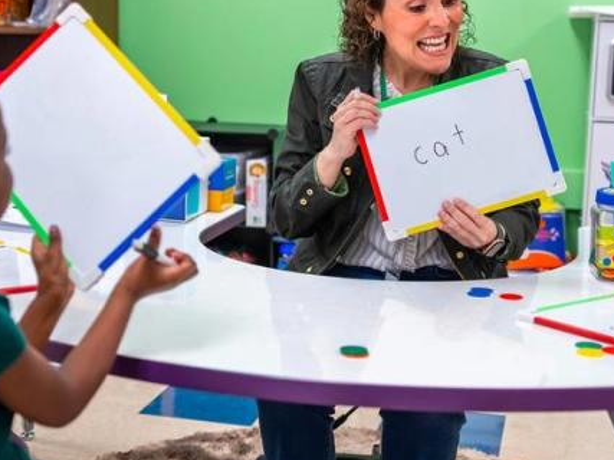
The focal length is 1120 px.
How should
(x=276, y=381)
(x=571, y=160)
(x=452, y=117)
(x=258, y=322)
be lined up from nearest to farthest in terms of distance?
(x=276, y=381) < (x=258, y=322) < (x=452, y=117) < (x=571, y=160)

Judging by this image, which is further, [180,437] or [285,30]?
[285,30]

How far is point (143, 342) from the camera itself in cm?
143

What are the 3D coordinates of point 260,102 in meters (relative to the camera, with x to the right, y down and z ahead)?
(-0.16, -0.45, 3.97)

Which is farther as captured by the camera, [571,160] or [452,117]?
[571,160]

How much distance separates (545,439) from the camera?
2.92 metres

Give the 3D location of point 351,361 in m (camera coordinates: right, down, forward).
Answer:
(0.05, 0.16, 1.36)

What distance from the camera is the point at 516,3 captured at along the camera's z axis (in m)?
3.67

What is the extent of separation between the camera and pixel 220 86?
3.99 metres

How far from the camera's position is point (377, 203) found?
1826 millimetres

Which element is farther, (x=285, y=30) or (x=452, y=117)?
(x=285, y=30)

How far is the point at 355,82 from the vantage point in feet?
6.85

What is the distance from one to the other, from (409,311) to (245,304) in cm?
24

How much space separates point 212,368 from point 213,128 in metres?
2.48

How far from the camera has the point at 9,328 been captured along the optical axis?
1.13m

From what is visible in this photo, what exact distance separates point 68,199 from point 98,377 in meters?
0.36

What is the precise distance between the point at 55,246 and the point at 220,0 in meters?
2.62

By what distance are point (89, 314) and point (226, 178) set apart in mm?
1148

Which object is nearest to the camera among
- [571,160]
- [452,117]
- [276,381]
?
[276,381]

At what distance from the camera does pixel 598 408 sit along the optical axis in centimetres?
129

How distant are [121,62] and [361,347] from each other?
1.70ft

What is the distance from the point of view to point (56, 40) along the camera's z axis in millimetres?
1551

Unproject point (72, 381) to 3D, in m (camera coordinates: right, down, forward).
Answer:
(-0.26, 0.17, 1.23)
